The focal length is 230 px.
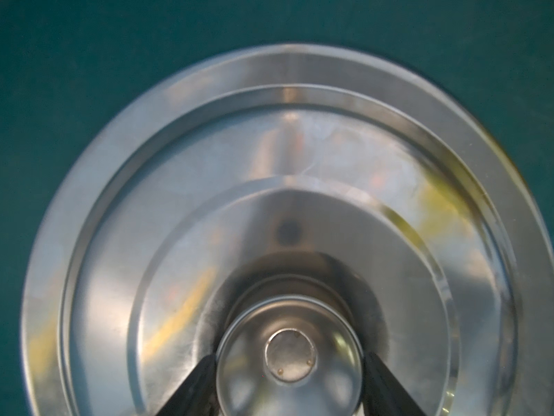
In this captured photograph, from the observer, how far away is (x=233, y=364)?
0.088 meters

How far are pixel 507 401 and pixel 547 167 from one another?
0.372ft

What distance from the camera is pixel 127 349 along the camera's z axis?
11.9 cm

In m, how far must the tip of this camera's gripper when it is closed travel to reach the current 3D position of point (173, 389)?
0.068

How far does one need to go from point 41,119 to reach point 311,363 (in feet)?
0.574

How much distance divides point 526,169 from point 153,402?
8.64 inches

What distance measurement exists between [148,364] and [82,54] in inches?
5.81

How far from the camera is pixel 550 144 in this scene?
0.110 meters

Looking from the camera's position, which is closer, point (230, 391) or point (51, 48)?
point (230, 391)

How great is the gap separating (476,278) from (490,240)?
0.019 meters

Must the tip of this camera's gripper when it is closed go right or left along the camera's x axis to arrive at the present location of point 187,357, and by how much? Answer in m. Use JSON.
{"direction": "left", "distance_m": 0.051}

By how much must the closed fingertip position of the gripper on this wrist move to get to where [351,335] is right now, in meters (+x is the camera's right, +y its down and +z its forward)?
(0.022, -0.009, -0.007)

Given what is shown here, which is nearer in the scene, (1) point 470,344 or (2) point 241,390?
(2) point 241,390

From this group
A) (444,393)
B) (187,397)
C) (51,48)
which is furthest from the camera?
(51,48)

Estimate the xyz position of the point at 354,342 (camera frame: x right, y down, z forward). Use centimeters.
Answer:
(3.0, 4.8, 8.5)

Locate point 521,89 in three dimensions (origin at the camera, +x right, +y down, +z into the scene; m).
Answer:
(0.121, -0.055, 0.109)

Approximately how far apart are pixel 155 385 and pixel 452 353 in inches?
5.87

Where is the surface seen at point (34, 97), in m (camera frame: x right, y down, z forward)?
(-0.124, -0.053, 0.132)

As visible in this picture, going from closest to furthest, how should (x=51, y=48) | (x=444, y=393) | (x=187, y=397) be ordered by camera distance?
1. (x=187, y=397)
2. (x=444, y=393)
3. (x=51, y=48)

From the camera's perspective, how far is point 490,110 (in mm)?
111

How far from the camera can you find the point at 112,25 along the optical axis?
12.2 cm

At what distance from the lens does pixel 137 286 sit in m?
0.121

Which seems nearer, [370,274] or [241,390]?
[241,390]

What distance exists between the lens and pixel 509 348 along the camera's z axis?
10.6cm

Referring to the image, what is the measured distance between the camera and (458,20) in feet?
0.353

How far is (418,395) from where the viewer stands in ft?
0.347

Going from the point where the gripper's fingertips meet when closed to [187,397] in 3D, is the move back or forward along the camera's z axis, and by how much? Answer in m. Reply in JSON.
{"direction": "back", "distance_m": 0.024}
